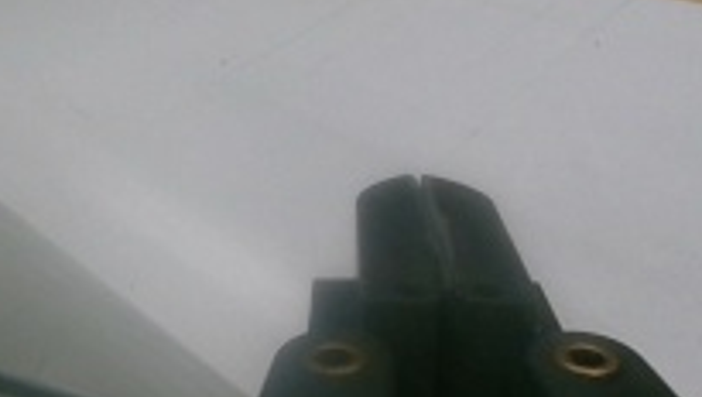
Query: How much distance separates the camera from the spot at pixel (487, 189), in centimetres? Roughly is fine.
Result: 26 centimetres.
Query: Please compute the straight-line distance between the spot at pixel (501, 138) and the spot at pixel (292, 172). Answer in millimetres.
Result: 82 millimetres.
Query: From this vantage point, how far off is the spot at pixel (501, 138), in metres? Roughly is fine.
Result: 0.29 metres.
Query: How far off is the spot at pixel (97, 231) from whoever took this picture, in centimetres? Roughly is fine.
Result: 27 centimetres.
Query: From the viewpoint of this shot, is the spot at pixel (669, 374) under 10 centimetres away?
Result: Nope.
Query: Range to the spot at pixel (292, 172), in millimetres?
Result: 284 millimetres.
